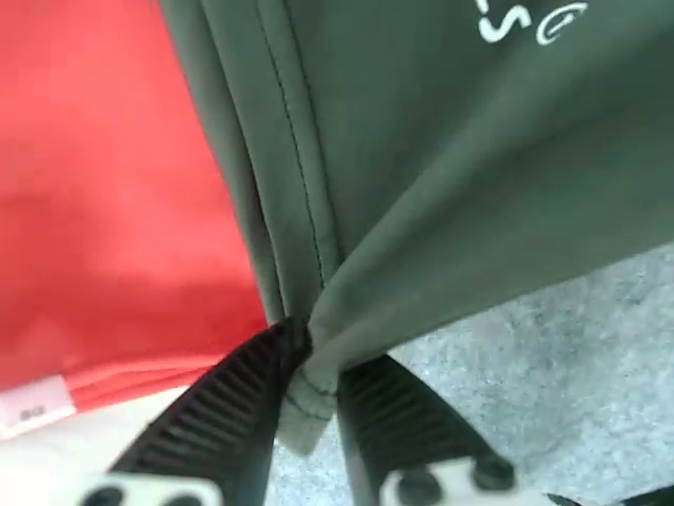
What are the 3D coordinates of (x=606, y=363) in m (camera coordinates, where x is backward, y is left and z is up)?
(-0.212, -0.120, -0.048)

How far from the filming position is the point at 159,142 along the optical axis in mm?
137

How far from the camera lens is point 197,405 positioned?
95 millimetres

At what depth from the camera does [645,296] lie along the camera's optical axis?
194 mm

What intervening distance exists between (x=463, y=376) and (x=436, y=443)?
12.8 cm

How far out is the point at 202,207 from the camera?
0.14 m

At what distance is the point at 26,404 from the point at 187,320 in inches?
1.80

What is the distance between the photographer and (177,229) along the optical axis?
0.473 ft

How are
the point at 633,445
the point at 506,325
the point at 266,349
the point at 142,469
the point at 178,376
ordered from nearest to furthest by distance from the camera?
the point at 142,469, the point at 266,349, the point at 178,376, the point at 506,325, the point at 633,445

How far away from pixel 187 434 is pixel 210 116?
0.08 meters

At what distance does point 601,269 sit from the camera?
0.18m

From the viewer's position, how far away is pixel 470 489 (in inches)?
2.96

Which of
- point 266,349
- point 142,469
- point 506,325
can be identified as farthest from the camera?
point 506,325

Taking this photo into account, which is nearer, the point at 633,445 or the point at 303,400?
the point at 303,400

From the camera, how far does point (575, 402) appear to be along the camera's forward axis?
22.2 centimetres

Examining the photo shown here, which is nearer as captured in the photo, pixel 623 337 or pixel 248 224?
pixel 248 224

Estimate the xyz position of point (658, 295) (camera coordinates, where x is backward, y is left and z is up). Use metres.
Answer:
(-0.195, -0.132, -0.017)

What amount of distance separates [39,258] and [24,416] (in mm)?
45

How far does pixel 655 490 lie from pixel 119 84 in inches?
13.03

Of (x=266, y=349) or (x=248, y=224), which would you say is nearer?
(x=266, y=349)

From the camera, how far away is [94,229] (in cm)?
13.8

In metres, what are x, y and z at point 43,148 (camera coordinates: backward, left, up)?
(-0.132, 0.081, 0.029)
